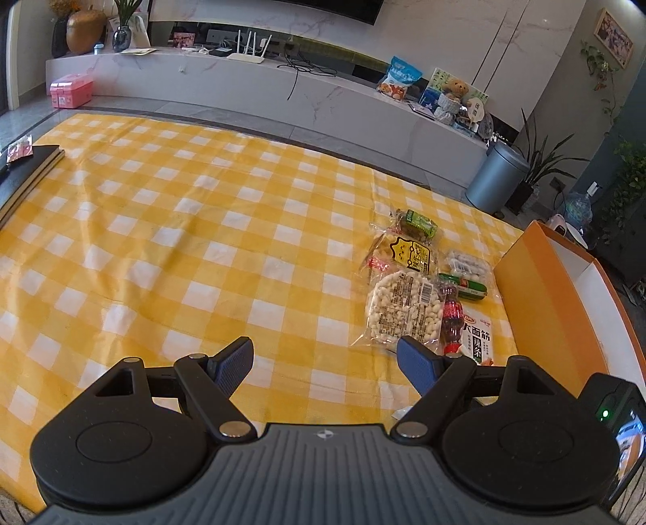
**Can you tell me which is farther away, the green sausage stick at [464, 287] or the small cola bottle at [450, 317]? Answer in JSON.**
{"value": "green sausage stick"}

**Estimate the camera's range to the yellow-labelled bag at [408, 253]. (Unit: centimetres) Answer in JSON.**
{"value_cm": 33.3}

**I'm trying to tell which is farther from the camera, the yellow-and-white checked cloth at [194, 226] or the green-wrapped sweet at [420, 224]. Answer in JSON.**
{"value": "green-wrapped sweet"}

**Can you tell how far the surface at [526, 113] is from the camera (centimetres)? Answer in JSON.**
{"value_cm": 143.4}

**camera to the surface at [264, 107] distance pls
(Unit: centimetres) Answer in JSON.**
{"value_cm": 141.1}

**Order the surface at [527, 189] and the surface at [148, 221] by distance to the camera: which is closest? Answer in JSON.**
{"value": "surface at [148, 221]"}

